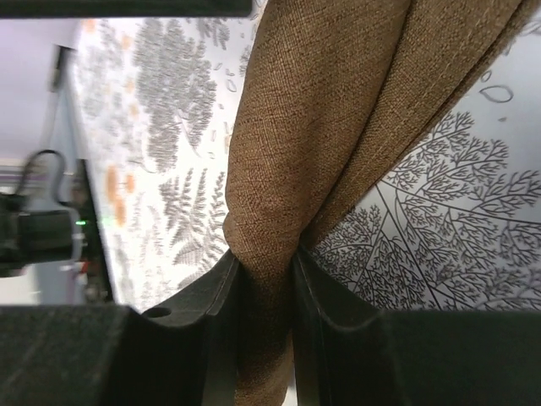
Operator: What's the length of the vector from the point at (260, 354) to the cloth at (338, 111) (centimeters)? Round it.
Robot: 10 cm.
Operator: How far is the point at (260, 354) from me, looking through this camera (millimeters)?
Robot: 131 mm.
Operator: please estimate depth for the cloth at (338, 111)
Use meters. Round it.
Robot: 0.11 m.
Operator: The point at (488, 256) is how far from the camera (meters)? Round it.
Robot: 0.10 m.
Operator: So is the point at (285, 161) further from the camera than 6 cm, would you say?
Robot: Yep.
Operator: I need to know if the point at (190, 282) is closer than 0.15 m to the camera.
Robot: Nope.
